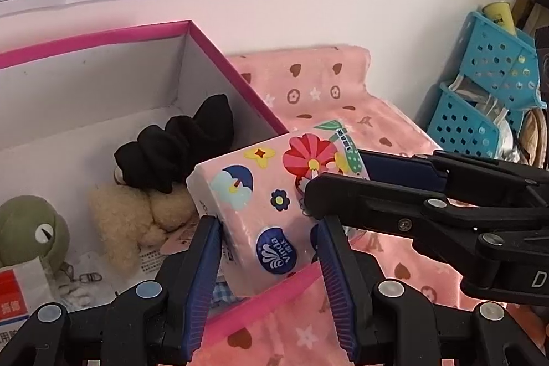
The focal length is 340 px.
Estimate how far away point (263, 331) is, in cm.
22.8
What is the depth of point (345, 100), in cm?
49.5
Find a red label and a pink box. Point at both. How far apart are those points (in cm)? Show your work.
Red label: at (3, 296), depth ≈ 13.3 cm
Pink box: at (252, 189), depth ≈ 12.0 cm
Offset across the image ≈ 16.3 cm
Depth offset = 13.3 - 12.0 = 1.3 cm
Straight-line distance = √(offset across the image² + depth offset²) = √(16.3² + 1.3²) = 16.4 cm
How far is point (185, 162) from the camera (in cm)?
23.9
